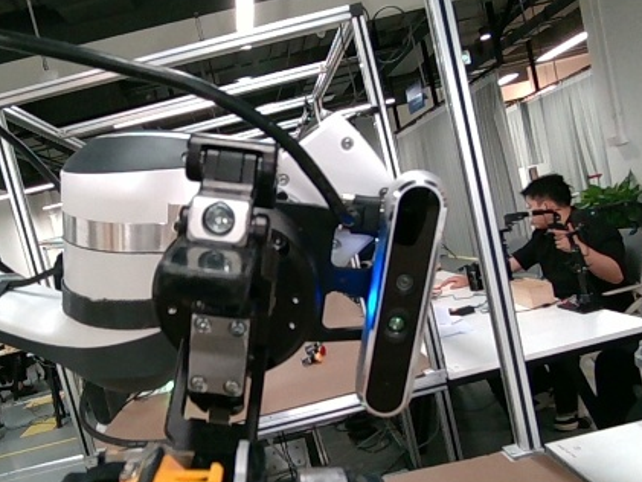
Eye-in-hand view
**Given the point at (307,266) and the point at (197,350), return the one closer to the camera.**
the point at (197,350)

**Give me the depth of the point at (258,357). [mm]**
246mm

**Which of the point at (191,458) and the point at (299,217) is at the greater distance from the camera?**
the point at (299,217)

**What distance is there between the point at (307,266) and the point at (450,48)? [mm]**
1025mm

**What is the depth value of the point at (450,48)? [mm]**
1183mm

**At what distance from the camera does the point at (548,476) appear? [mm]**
1107mm

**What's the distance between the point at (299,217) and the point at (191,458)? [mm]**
150mm

